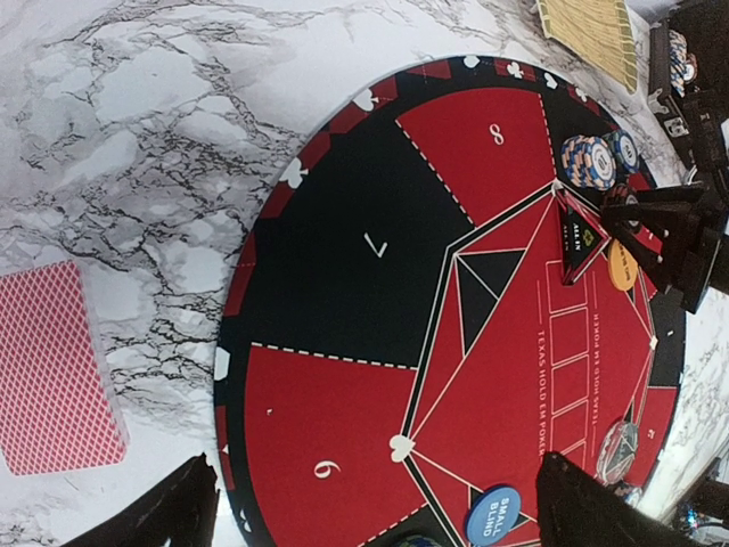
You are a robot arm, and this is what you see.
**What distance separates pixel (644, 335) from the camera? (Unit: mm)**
Approx. 302 mm.

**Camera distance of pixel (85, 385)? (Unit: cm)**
Approx. 12.6 cm.

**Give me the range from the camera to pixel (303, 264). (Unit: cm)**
Approx. 18.0 cm.

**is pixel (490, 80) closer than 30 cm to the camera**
Yes.

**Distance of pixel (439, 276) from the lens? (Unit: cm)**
Approx. 20.9 cm.

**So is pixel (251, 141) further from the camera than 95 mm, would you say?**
Yes.

